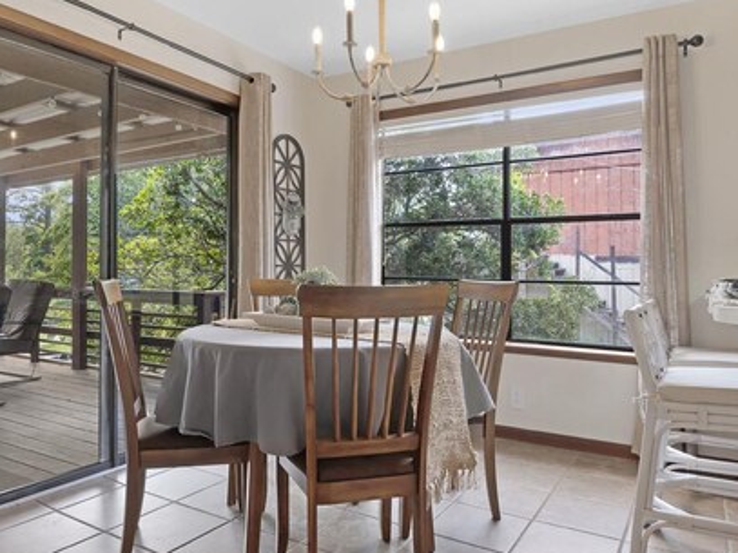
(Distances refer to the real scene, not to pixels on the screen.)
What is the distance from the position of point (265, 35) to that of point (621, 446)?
11.2 ft

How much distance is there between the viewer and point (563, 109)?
3.72 m

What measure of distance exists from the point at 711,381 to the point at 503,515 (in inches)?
42.7

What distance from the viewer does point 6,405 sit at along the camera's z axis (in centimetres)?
275

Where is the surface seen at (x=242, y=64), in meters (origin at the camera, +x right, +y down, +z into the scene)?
(-0.88, -1.47, 3.92)

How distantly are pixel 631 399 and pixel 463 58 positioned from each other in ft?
8.03

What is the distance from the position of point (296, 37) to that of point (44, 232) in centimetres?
205

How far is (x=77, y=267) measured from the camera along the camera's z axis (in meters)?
3.03

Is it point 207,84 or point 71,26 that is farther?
point 207,84

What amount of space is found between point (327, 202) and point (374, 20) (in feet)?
4.80

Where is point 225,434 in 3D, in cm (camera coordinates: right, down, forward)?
(-49, 54, 198)

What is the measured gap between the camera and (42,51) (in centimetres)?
279

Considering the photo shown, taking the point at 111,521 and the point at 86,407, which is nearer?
the point at 111,521

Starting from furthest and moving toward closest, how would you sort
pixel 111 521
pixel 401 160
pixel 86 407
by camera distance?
1. pixel 401 160
2. pixel 86 407
3. pixel 111 521

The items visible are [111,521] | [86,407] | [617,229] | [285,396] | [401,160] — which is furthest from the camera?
[401,160]

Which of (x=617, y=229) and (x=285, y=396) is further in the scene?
(x=617, y=229)

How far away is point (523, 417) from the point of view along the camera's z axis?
150 inches

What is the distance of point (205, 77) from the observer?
365cm

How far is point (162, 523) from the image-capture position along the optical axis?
2519 millimetres

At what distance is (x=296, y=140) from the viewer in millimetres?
4461

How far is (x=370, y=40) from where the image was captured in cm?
387

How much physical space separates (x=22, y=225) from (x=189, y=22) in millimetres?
1642

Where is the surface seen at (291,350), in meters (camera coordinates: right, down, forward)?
(-0.27, 0.25, 1.96)
